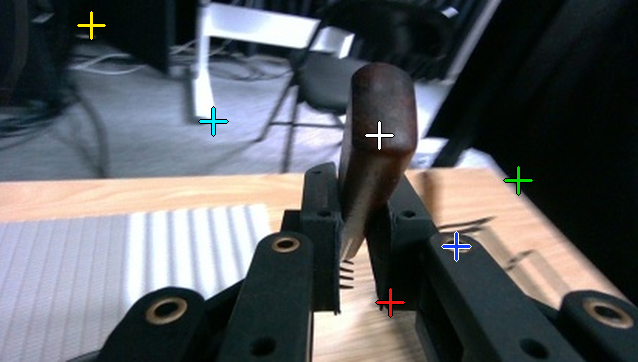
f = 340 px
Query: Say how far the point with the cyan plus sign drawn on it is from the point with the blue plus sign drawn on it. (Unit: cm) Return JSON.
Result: {"estimate_cm": 151.9}
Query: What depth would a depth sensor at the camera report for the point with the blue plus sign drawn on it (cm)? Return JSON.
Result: {"estimate_cm": 7.4}
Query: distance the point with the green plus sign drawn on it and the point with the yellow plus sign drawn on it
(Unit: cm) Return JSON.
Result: {"estimate_cm": 209.2}
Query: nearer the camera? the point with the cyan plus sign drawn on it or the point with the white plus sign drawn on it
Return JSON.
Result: {"estimate": "point with the white plus sign drawn on it"}
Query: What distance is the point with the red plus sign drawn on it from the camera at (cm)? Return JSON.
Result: {"estimate_cm": 8.3}
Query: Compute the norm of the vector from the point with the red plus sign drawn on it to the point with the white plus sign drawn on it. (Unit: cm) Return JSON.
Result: {"estimate_cm": 4.4}
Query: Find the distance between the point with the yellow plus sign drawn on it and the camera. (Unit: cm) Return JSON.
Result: {"estimate_cm": 156.8}
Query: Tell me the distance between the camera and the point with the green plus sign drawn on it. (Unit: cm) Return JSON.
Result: {"estimate_cm": 146.8}
